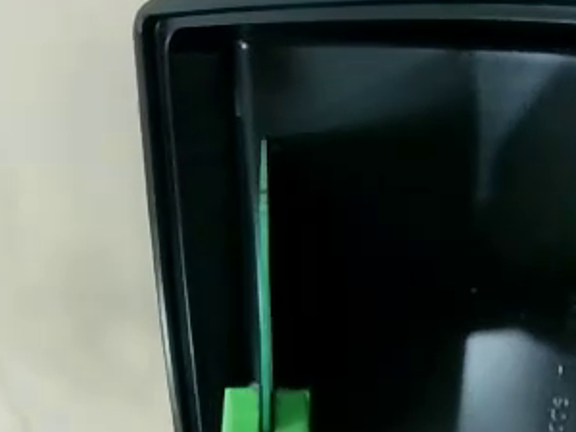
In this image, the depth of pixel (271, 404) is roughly 136 mm.
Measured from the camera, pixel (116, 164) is 257 mm away.
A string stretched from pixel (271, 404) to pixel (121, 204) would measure 146 mm.
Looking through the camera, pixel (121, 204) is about 262 mm away.
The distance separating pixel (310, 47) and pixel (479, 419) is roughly 110 mm.
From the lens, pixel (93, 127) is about 262 mm away.
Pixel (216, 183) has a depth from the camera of 202 mm.
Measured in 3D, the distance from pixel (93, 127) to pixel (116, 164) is 19 mm.
